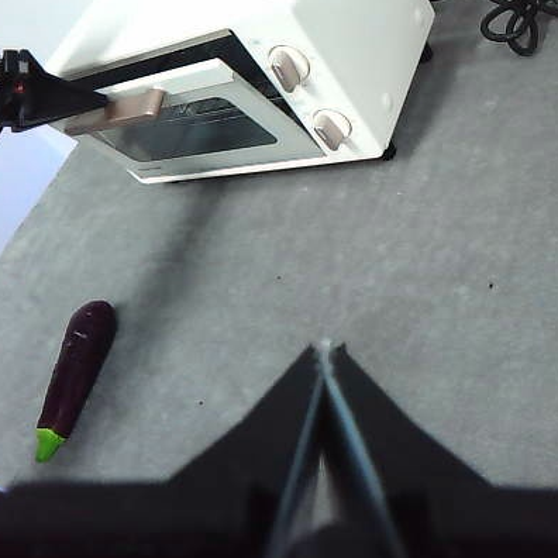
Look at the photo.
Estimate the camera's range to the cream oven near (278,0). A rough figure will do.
Roughly 49 centimeters from the viewpoint.
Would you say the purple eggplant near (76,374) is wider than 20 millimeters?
Yes.
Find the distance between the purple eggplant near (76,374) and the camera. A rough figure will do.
Close to 65 centimeters.
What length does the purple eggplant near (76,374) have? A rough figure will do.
I'd say 17 centimeters.
